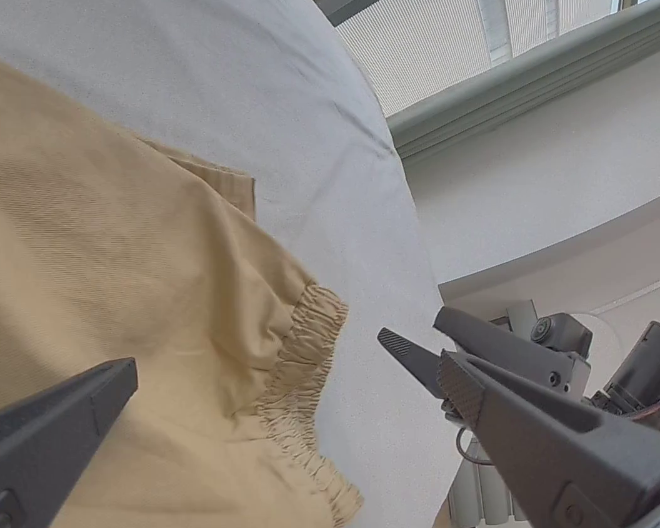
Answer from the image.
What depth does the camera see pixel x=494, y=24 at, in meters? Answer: approx. 1.179 meters
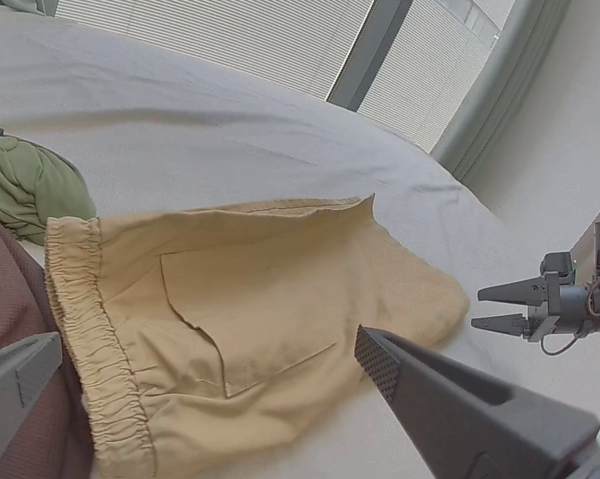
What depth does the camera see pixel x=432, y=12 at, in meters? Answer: approx. 1.250 meters
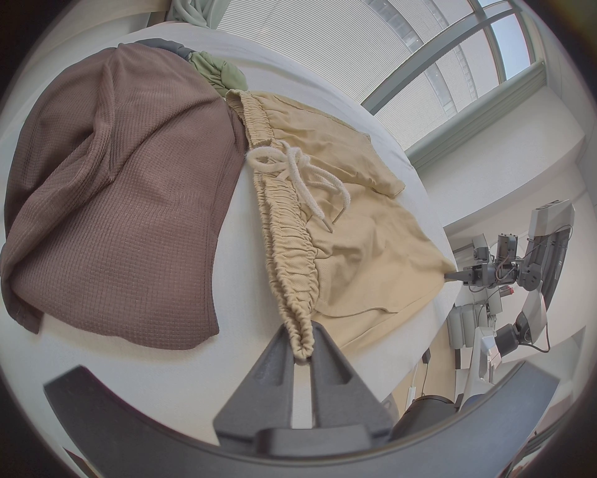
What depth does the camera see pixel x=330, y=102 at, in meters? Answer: approx. 0.464 meters
